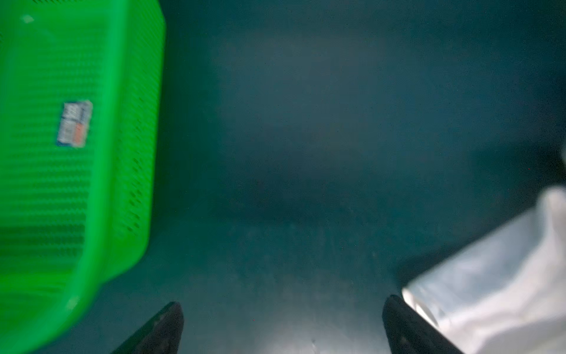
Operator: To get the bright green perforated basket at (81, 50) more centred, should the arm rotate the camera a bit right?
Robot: No.
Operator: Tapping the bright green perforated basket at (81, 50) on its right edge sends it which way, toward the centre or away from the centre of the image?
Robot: Away from the centre.
